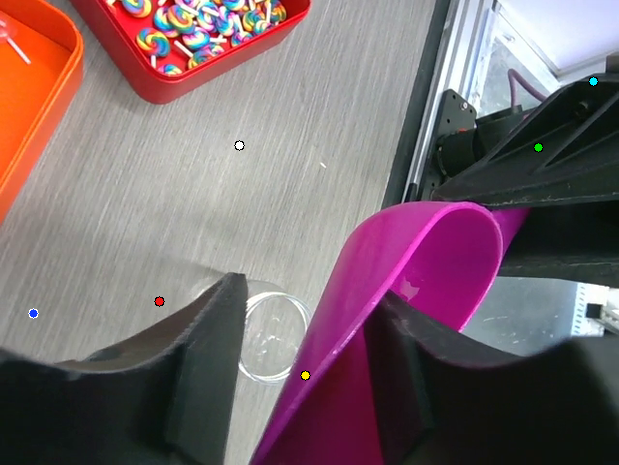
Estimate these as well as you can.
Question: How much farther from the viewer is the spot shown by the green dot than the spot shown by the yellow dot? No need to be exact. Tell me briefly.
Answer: 5 centimeters farther.

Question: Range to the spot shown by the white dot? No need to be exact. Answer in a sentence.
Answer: The depth is 38 centimeters.

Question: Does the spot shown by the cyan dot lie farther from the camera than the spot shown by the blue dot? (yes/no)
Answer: no

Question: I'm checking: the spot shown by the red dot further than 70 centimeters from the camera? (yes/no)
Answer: no

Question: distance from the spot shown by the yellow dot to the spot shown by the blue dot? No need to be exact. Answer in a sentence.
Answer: That's roughly 29 centimeters.

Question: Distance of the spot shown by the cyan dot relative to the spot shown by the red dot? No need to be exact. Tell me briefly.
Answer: Roughly 33 centimeters in a straight line.

